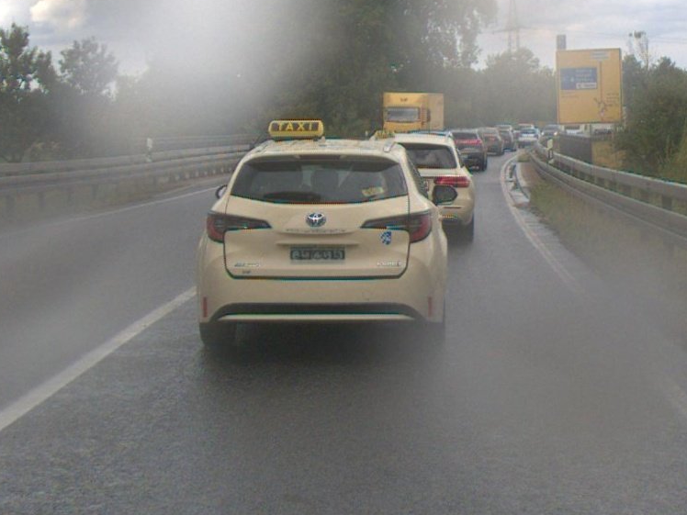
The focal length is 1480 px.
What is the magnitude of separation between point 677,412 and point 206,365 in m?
3.30

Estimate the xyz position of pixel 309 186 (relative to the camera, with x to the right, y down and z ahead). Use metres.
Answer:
(-0.26, -0.52, 11.42)

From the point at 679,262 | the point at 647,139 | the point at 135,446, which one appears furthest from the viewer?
the point at 647,139

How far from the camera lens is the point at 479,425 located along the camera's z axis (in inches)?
312

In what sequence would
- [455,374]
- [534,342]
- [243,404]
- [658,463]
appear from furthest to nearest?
[534,342] → [455,374] → [243,404] → [658,463]

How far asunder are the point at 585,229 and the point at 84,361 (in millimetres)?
13240

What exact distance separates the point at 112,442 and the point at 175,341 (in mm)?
3554

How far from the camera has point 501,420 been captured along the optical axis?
806 cm

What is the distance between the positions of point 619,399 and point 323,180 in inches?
116

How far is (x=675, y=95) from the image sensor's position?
32.6 meters

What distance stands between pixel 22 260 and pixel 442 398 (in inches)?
353

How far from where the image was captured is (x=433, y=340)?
9.85 metres

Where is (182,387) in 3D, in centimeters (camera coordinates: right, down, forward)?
(-102, 78, 962)

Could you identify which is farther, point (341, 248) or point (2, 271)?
point (2, 271)

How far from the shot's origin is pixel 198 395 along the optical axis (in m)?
8.99

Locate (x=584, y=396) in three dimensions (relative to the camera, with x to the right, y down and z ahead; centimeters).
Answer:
(142, 78, 873)

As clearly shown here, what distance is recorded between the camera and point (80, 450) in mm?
7339

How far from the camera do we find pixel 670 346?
1070 centimetres

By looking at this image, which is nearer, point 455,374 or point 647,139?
point 455,374

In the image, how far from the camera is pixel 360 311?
9.81 meters

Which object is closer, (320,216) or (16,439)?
(16,439)

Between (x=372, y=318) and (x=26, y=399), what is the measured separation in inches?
90.2

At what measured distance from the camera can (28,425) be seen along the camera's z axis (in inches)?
318
